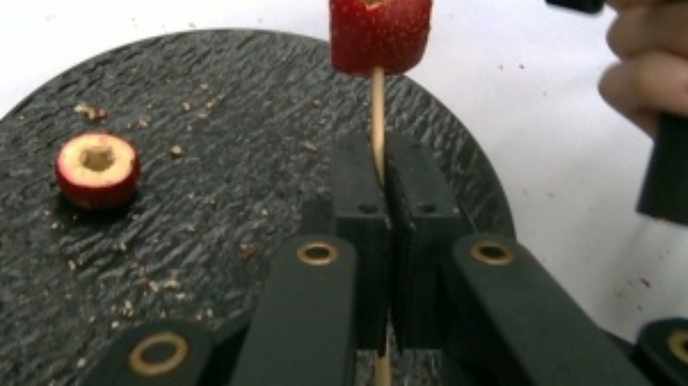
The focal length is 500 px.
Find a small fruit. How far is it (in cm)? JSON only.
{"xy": [97, 163], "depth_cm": 18.8}
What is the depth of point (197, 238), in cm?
18.9
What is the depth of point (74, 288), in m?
0.163
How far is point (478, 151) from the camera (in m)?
0.224
